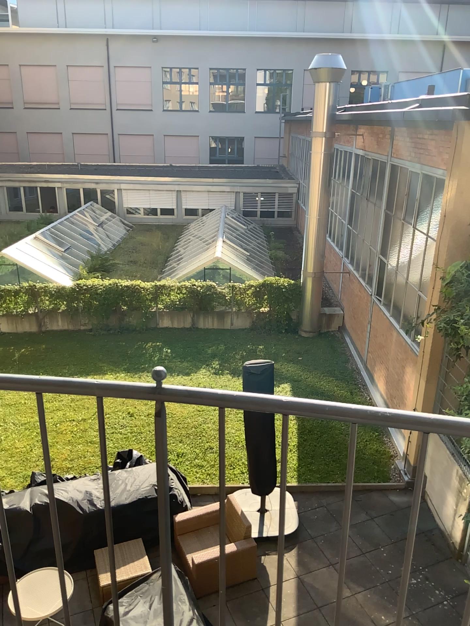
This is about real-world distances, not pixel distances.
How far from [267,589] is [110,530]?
37 cm

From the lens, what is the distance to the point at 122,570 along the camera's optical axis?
1176 mm

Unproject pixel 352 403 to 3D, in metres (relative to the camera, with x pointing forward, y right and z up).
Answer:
(1.61, 0.36, -0.28)

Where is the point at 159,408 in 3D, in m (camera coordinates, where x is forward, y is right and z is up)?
(1.04, -0.15, -0.19)

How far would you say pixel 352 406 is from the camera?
0.95 m

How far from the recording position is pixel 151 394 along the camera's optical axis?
1021 mm

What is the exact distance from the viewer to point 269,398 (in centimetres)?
99

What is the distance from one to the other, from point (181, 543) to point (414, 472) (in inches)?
20.8

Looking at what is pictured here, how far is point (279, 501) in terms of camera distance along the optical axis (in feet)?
3.48

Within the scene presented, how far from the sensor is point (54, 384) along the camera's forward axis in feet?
3.43

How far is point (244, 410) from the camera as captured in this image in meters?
1.01

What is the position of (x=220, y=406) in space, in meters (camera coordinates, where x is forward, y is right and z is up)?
(1.04, -0.03, -0.19)

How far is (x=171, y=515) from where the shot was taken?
1.14 metres

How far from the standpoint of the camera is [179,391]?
1.02 meters
